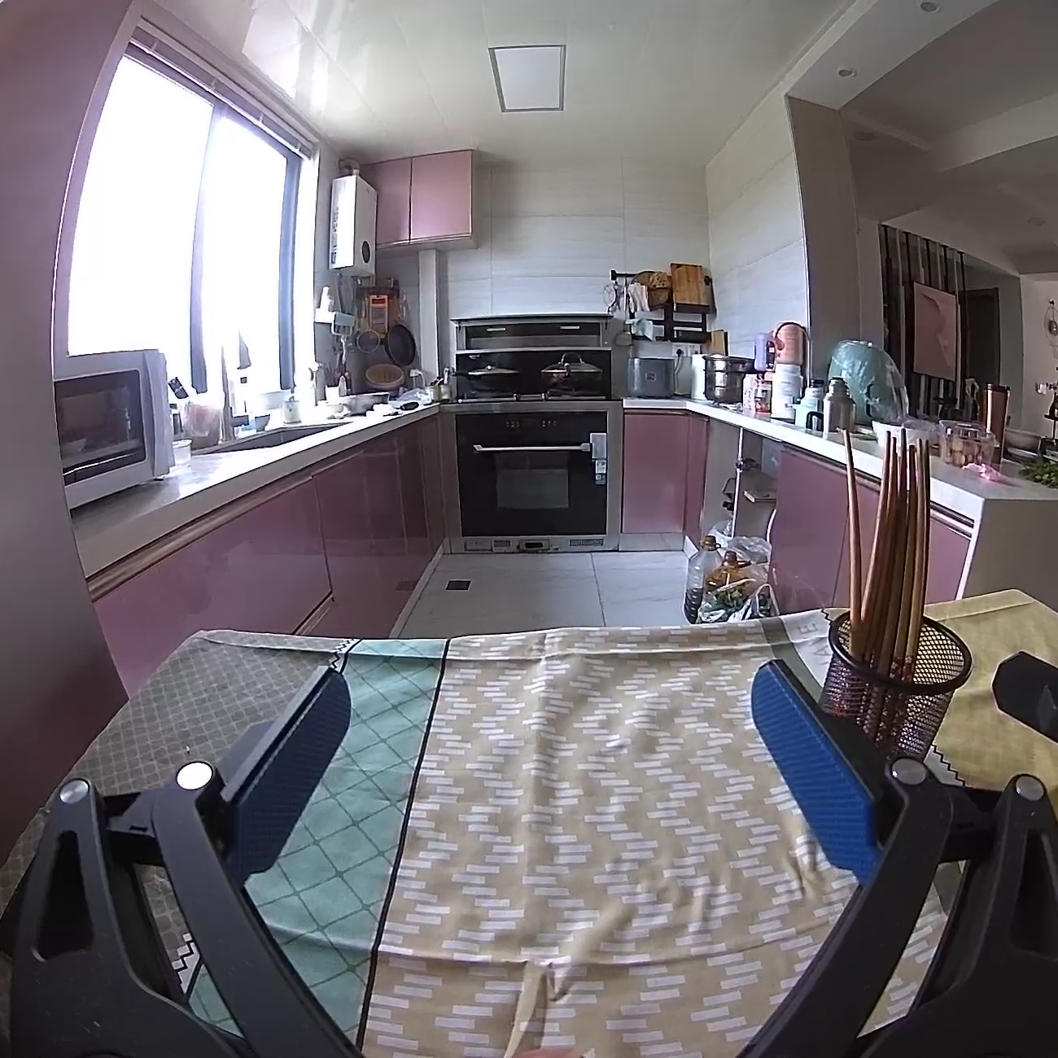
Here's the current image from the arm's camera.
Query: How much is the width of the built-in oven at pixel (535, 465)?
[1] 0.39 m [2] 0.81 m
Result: [2] 0.81 m
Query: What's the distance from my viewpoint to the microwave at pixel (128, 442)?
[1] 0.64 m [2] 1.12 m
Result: [1] 0.64 m
